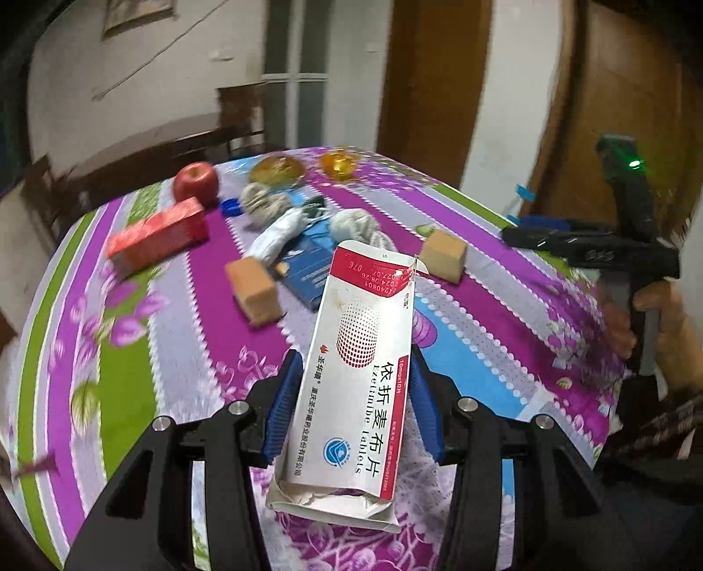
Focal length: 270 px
Going by the picture, should the red apple be shifted left or right to make it more off-centre?
=> left
If the robot turned its wrist camera as little as possible so that the red apple ended up dead centre, would it turn right or left?
=> left
